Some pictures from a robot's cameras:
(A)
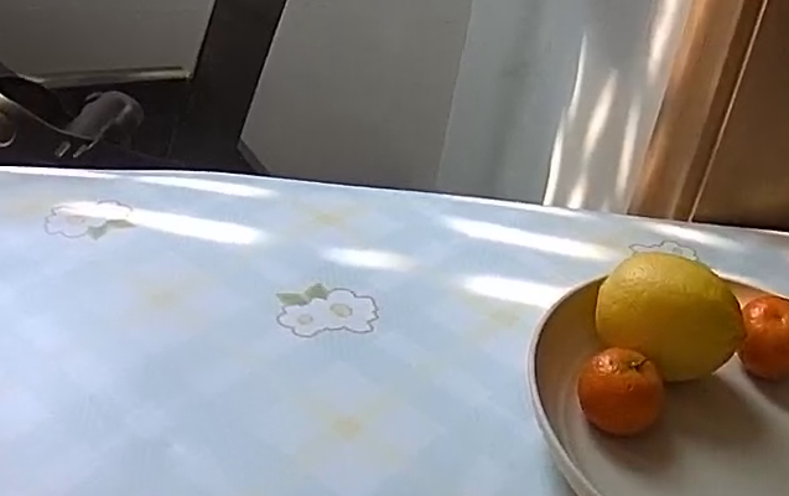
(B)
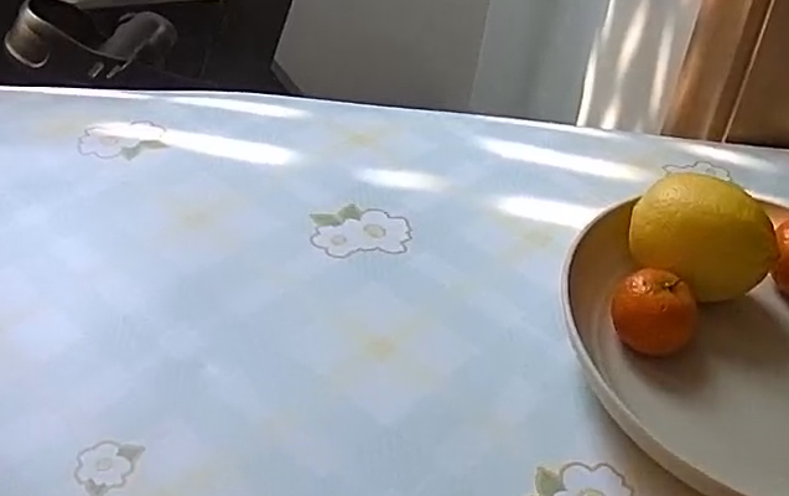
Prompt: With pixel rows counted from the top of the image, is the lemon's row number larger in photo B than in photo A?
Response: No

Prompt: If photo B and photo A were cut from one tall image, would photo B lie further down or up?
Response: Down

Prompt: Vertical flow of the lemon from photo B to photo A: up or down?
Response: Down

